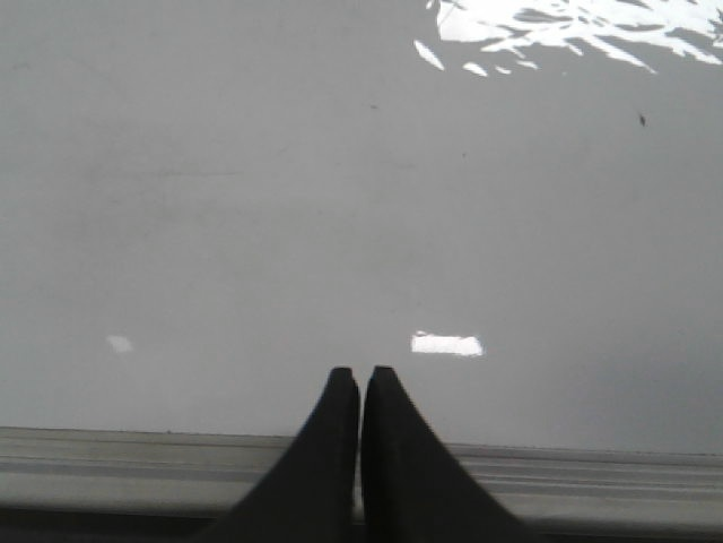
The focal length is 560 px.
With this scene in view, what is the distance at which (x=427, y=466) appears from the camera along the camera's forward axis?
0.077 metres

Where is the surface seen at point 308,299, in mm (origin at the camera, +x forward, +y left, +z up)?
(156, 15, -14)

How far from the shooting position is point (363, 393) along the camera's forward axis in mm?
139

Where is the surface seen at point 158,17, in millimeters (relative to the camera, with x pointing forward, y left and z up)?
(167, 60, 69)

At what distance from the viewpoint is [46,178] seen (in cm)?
16.2

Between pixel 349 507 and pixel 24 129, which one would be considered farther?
pixel 24 129

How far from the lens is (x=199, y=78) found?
164mm

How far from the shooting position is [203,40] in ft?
0.545

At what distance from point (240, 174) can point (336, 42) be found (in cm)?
5.0

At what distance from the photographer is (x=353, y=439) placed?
0.086 metres

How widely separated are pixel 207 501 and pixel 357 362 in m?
0.050

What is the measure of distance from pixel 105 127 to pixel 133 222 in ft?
0.096

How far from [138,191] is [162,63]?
39 mm

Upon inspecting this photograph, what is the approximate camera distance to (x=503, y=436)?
0.473ft

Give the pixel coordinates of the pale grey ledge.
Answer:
(137, 458)

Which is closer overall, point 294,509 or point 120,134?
point 294,509

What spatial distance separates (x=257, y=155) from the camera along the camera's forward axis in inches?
6.39
